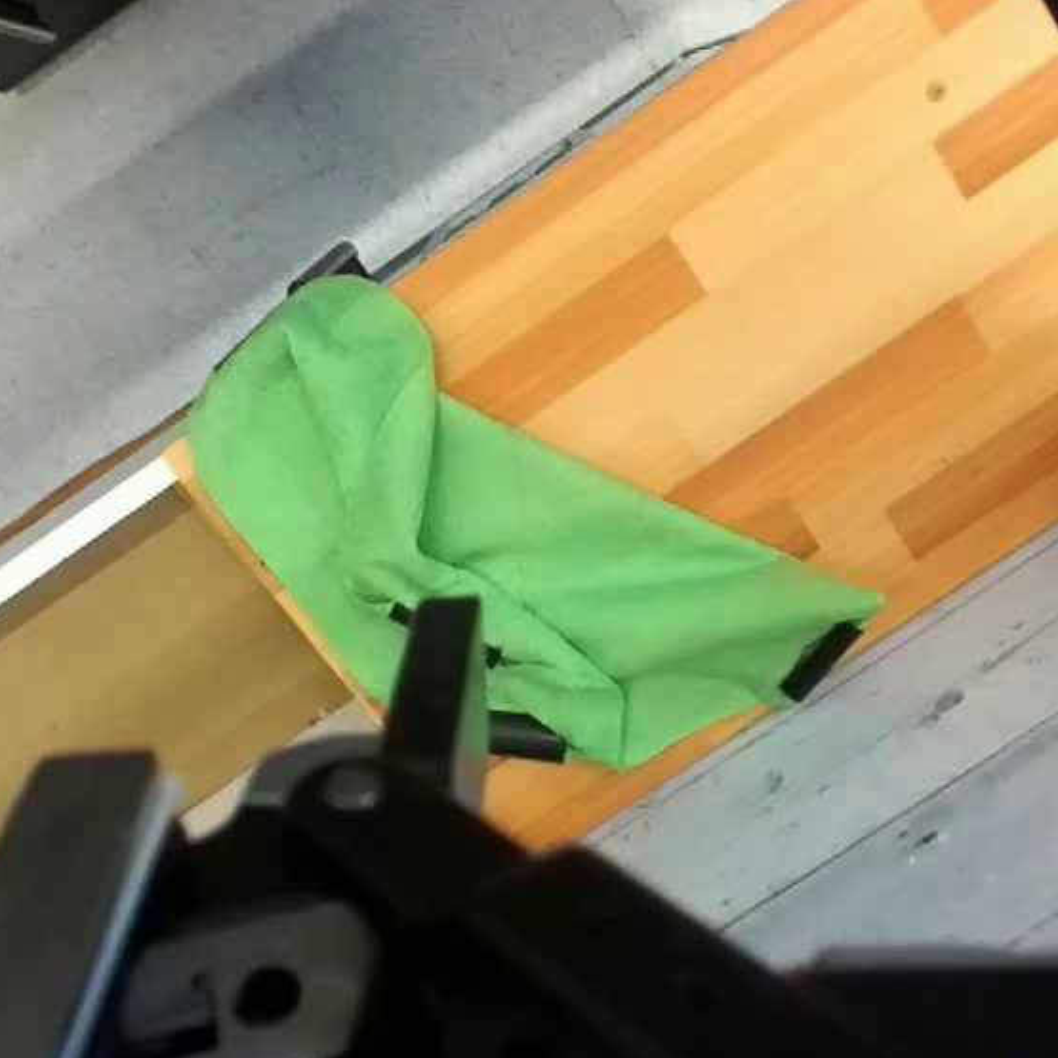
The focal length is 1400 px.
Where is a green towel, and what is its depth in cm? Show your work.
Position in the image: (399, 502)
Endpoints: (208, 387), (735, 714)
Span in pixels = √((735 − 208)² + (714 − 387)²) = 620 px
Real span ≈ 26.3 cm
Distance = focal length × real span / span in pixels = 1400 × 26.3 / 620 = 59.4 cm
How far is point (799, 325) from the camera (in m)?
0.574
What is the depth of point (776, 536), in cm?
59.7
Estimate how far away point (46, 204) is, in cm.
110.5
